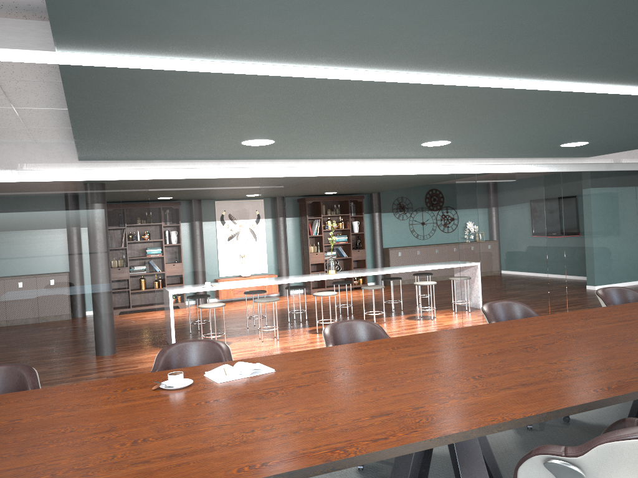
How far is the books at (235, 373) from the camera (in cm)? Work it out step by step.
Endpoints: (206, 377), (266, 365)
Actual size ≈ 28.5 cm
Apparent size = sqrt((266 - 206)^2 + (377 - 365)^2) = 61 px
Focal length ≈ 550 px
Distance = focal length * actual size / apparent size = 550 * 28.5 / 61 = 257.0 cm
